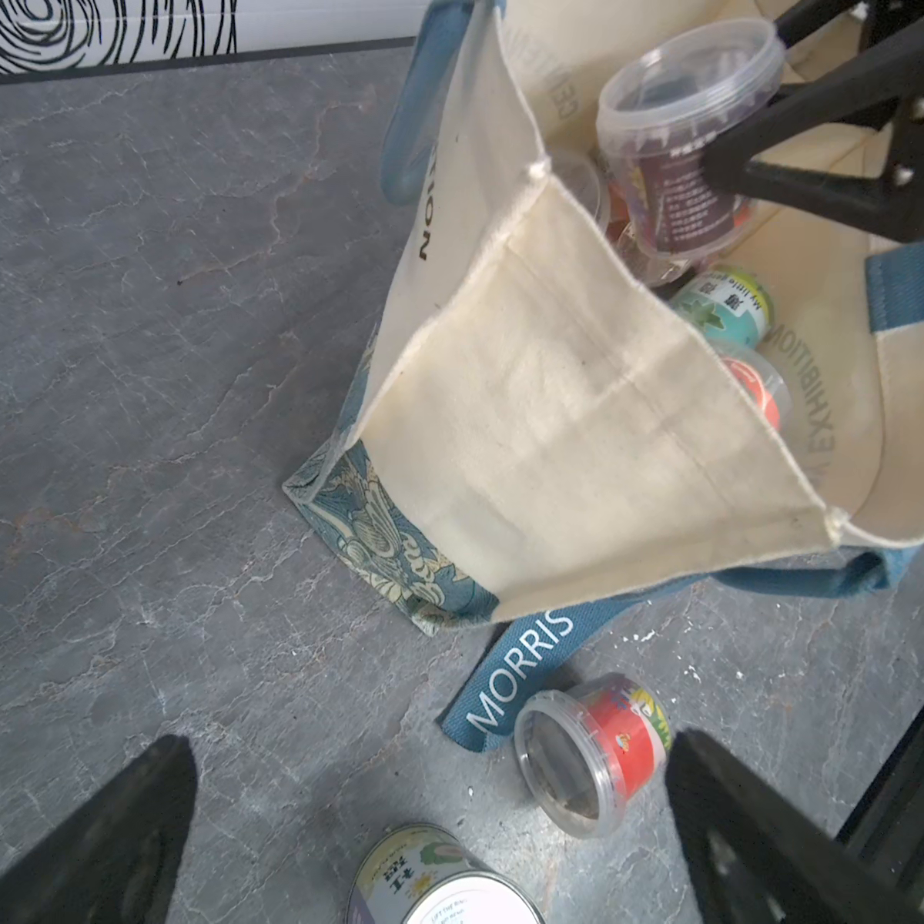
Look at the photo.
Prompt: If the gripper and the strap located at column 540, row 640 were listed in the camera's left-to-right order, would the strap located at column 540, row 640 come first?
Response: No.

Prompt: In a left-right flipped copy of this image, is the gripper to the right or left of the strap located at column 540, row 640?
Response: Right.

